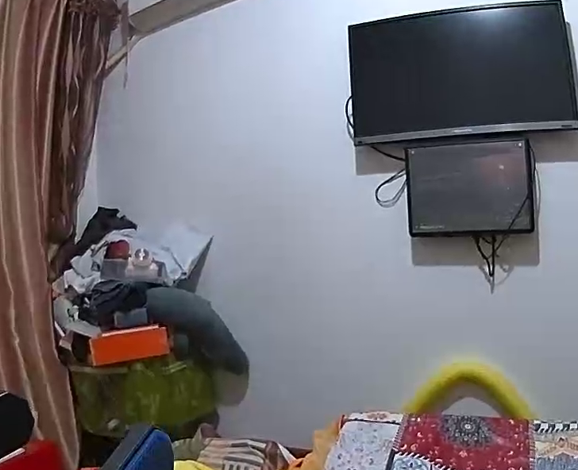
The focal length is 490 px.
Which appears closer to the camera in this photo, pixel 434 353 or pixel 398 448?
pixel 398 448

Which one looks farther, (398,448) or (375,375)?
(375,375)

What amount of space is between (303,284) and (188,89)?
37.03 inches

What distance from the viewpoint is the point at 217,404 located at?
75.75 inches

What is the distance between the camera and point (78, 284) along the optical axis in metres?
1.75

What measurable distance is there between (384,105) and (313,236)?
0.51 metres

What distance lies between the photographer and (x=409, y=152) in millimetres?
1471

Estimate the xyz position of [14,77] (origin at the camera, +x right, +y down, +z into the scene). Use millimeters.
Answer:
(-1114, -646, 1666)

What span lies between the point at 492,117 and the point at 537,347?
0.73 metres

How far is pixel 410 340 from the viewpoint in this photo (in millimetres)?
1549

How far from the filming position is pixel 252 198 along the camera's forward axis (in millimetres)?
1812

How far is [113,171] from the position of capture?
216.0 centimetres

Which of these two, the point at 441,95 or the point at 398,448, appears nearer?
the point at 398,448

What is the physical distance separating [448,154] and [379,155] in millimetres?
250

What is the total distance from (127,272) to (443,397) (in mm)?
1182

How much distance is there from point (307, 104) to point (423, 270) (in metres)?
0.71

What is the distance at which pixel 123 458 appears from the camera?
0.10 meters

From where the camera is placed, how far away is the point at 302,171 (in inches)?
67.51

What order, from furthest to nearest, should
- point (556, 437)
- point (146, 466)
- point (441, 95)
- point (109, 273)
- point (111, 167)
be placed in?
point (111, 167) → point (109, 273) → point (441, 95) → point (556, 437) → point (146, 466)

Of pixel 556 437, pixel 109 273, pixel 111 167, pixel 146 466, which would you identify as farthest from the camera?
pixel 111 167

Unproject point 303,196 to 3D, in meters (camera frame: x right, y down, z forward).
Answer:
(0.050, -0.135, 1.714)

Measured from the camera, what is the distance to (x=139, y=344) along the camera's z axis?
5.016ft

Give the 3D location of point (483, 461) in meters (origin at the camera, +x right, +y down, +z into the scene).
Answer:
(0.324, 0.386, 0.723)
